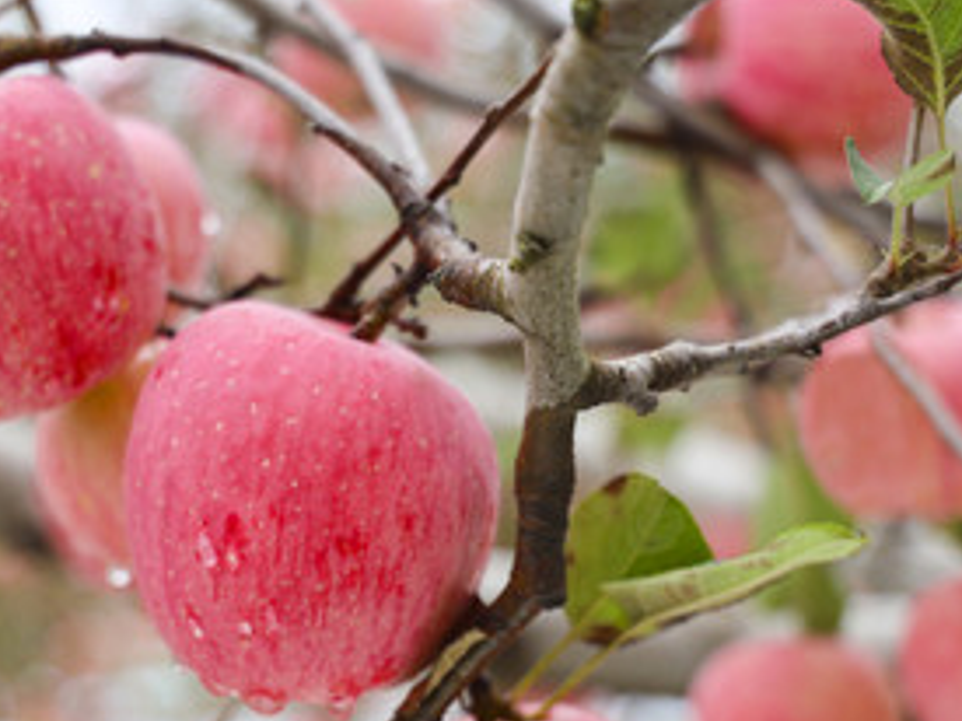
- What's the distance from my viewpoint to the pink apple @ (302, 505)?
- 0.441 metres
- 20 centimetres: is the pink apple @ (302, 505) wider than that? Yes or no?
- No
